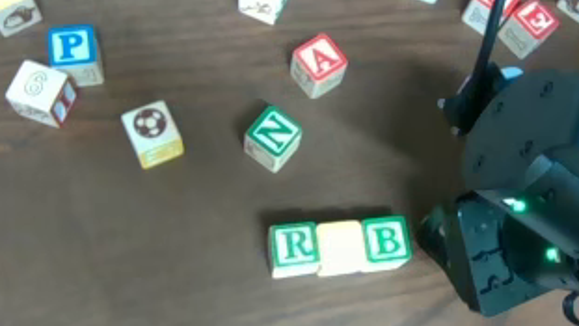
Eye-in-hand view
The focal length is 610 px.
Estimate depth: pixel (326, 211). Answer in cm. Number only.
43.3
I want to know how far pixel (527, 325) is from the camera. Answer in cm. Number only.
41.5
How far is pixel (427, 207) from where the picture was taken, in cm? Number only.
44.0
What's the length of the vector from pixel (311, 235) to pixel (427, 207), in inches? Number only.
4.3
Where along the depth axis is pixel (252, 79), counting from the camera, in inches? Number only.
18.3
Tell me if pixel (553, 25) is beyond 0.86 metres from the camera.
no
